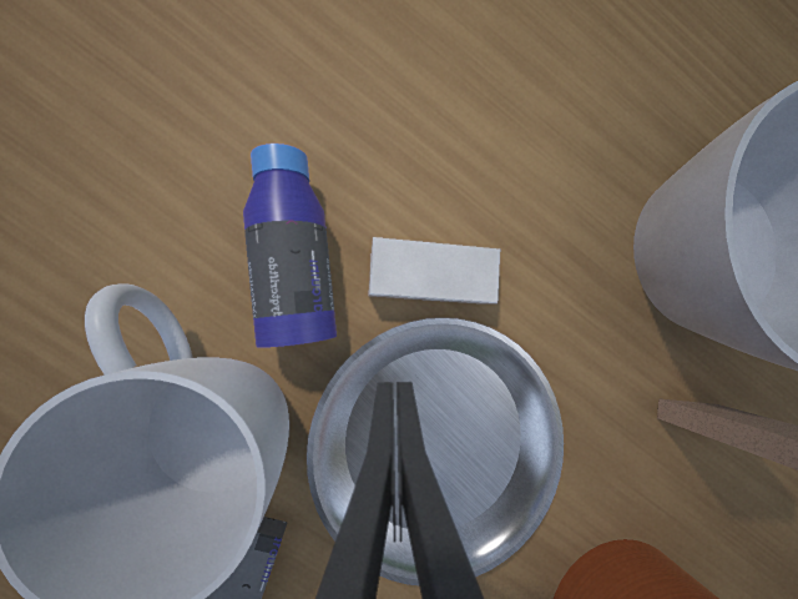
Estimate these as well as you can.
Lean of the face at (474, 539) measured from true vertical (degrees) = 58
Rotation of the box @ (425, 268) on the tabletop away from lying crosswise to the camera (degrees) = 4
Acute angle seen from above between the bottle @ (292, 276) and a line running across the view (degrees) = 84
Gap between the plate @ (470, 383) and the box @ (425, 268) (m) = 0.011
